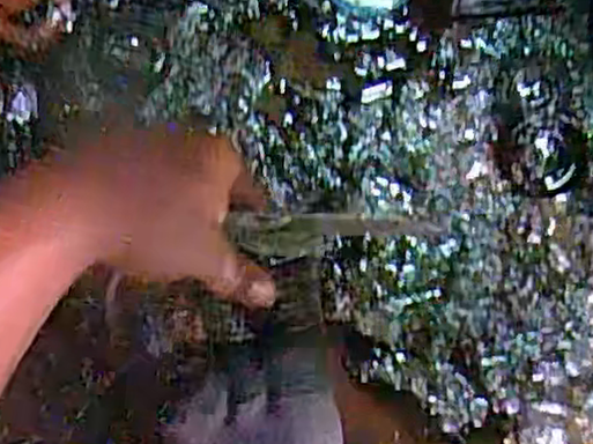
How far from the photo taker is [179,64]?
1.590 feet

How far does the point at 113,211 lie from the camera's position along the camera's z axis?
1.612 feet

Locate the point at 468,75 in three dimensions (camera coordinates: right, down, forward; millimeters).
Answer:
(100, -85, 488)

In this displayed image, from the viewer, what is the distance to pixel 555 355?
50.3 cm

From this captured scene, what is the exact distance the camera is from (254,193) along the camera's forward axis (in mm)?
488

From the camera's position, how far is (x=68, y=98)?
486 mm

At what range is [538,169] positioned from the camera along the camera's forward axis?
491mm

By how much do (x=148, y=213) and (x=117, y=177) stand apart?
0.090ft

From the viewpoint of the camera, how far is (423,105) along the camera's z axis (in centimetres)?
48.9

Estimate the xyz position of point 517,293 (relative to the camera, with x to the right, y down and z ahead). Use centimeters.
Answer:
(13.0, 4.2, 49.8)

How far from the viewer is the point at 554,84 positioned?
487 millimetres

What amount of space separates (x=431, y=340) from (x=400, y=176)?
0.325 ft

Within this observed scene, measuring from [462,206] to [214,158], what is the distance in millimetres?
148

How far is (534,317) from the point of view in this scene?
50.0cm

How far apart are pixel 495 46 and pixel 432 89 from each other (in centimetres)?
4.4

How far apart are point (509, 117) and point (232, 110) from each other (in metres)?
0.161

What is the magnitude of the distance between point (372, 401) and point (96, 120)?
0.231 metres

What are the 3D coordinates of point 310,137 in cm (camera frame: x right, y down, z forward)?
(0.8, -4.9, 48.8)
